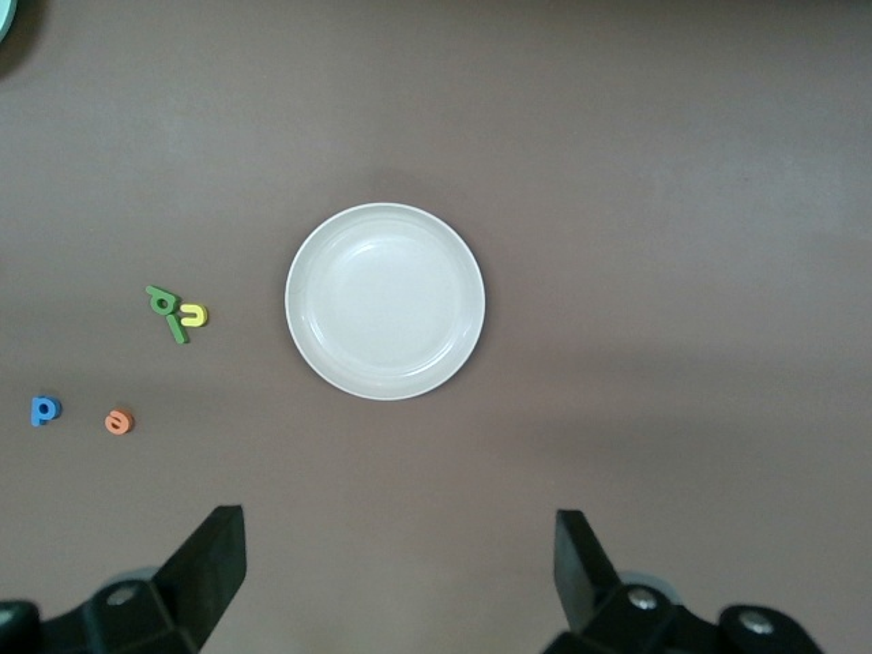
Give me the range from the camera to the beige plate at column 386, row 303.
546 millimetres
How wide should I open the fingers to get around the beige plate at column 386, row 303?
199 millimetres
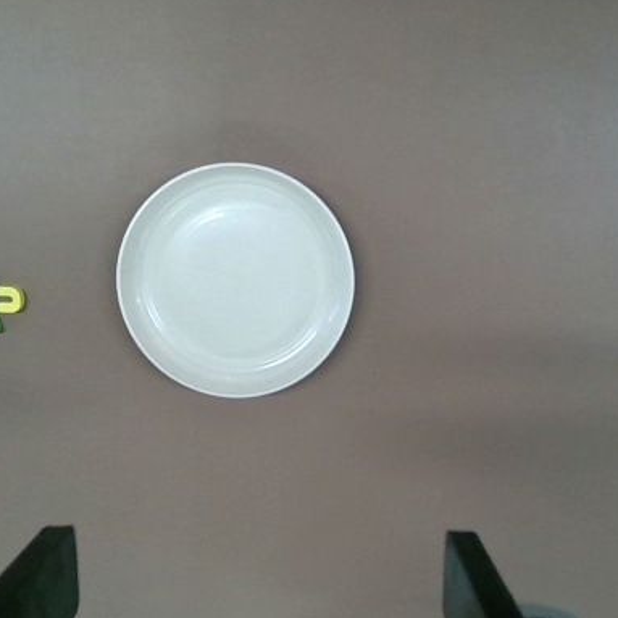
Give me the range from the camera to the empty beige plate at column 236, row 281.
543 millimetres
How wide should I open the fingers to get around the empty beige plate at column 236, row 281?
200 millimetres
